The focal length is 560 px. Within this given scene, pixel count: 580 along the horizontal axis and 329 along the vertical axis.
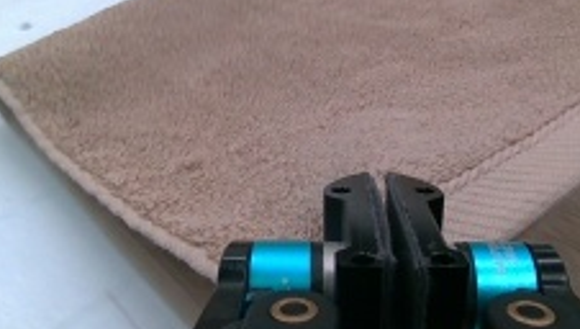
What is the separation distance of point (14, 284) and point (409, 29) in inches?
7.50

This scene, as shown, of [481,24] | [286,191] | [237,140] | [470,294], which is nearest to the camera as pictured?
[470,294]

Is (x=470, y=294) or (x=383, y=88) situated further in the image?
(x=383, y=88)

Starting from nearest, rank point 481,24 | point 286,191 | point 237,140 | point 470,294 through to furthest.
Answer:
point 470,294 → point 286,191 → point 237,140 → point 481,24

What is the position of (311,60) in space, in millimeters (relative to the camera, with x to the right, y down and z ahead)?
(10, -45, 245)

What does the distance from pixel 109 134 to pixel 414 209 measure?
0.522 ft

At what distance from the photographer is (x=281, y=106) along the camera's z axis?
22.7 centimetres

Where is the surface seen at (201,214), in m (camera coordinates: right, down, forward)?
(-0.029, 0.017, 0.188)

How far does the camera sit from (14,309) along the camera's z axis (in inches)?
7.39

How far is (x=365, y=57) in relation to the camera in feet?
0.798

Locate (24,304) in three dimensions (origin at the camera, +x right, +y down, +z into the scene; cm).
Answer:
(-8.9, 4.7, 18.9)

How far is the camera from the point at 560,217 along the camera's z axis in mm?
205

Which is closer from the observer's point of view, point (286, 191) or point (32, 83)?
point (286, 191)

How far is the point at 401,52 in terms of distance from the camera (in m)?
0.243

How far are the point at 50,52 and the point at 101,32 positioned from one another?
23mm

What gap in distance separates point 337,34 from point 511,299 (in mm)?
198

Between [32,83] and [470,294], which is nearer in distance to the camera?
[470,294]

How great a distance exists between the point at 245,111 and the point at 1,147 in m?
0.105

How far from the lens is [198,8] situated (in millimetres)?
267

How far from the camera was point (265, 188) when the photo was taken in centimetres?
19.5

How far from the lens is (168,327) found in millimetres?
181

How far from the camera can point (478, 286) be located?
3.13 inches

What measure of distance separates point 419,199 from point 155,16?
0.196m
